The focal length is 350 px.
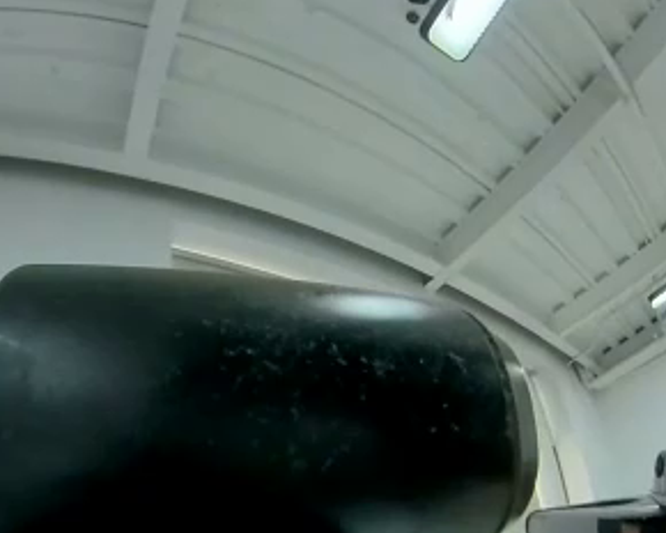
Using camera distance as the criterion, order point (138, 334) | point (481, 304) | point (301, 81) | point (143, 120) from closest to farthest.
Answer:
point (138, 334) → point (143, 120) → point (301, 81) → point (481, 304)

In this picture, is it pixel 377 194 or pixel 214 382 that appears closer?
pixel 214 382

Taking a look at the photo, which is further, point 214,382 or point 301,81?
point 301,81

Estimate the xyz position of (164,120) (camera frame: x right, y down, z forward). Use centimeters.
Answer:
(-71.5, -72.7, 154.2)

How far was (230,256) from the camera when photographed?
69.55 inches

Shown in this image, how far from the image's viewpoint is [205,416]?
60 mm

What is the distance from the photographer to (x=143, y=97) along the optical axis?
1.281m

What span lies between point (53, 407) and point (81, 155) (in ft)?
5.497

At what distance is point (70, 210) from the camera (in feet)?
4.066

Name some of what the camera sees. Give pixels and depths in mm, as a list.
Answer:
- black hair dryer [239,426]: 62 mm

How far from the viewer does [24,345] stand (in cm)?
5.1

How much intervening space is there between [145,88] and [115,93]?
0.787 feet

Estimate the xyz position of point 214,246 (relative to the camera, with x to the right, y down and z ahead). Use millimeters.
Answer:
(-564, -116, 1700)

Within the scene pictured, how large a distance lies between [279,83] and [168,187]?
72.0 centimetres

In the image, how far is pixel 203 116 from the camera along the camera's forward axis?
5.226ft

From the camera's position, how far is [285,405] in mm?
68

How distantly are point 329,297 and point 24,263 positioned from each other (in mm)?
1358

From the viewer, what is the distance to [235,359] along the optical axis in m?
0.069
